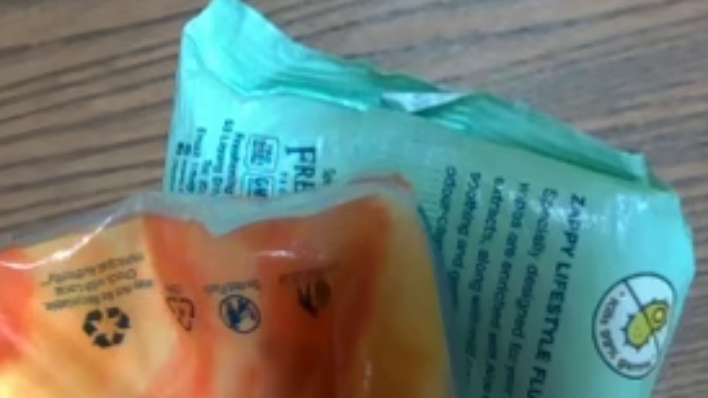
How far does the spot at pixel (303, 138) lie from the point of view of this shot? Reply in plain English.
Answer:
The camera is 0.108 m from the spot at pixel (303, 138).
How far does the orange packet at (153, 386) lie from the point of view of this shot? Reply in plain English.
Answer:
The camera is 0.086 m from the orange packet at (153, 386).
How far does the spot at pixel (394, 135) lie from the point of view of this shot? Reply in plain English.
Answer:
The camera is 0.105 m from the spot at pixel (394, 135).
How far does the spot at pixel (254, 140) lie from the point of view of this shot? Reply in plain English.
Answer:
The camera is 0.110 m from the spot at pixel (254, 140).
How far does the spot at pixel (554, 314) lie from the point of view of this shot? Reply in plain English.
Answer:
The camera is 0.097 m from the spot at pixel (554, 314).
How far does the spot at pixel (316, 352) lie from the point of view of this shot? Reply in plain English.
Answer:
The camera is 0.085 m from the spot at pixel (316, 352).
